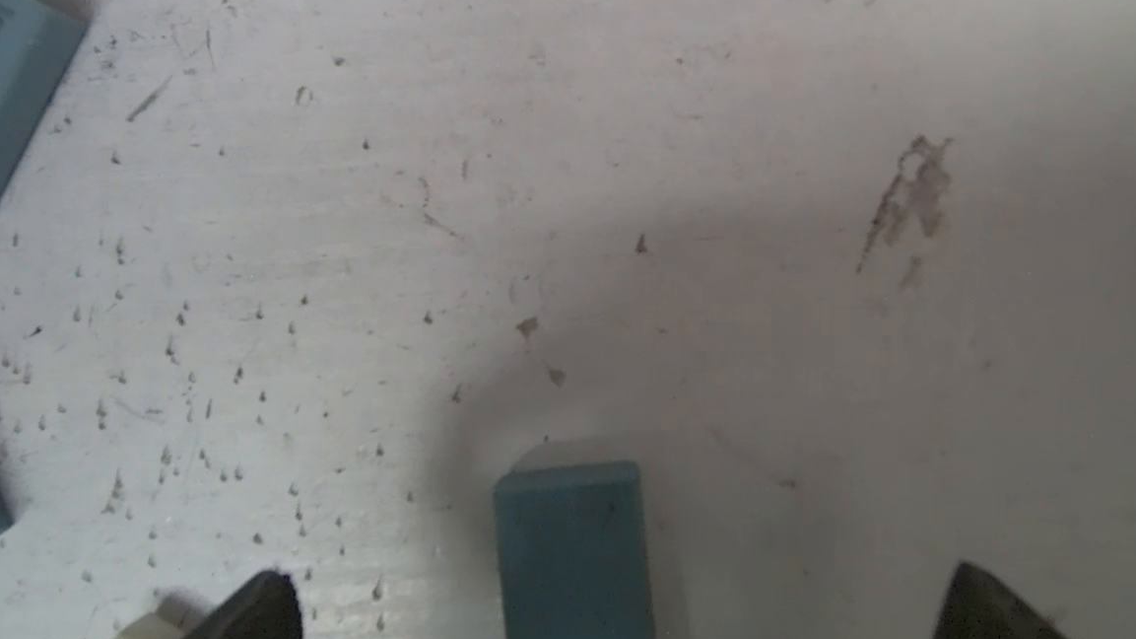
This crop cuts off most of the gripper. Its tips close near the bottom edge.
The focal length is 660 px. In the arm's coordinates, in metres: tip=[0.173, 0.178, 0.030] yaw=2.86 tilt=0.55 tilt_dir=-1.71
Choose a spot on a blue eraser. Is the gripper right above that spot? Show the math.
Blue eraser: pixel (580, 625)
Where the gripper would land: (629, 565)
Gap right in the picture ≈ -0.008 m
Gap up in the picture ≈ -0.010 m
Picture right, in the arm's axes = (cos(yaw), sin(yaw)) = (cos(2.86), sin(2.86)) = (-0.961, 0.278)
Picture up, in the arm's axes = (-sin(yaw), cos(yaw)) = (-0.278, -0.961)
Move = gap right × picture right + gap up × picture up = -0.008 × (-0.961, 0.278) + (-0.010) × (-0.278, -0.961) = (0.010, 0.007) m
Goal = tip + move = (0.173, 0.178) + (0.010, 0.007) = (0.183, 0.185) m
Distance to move = √(0.010² + 0.007²) = 0.012 m
Lined up (within 0.02 m)? 0.012 < 0.02, so yes
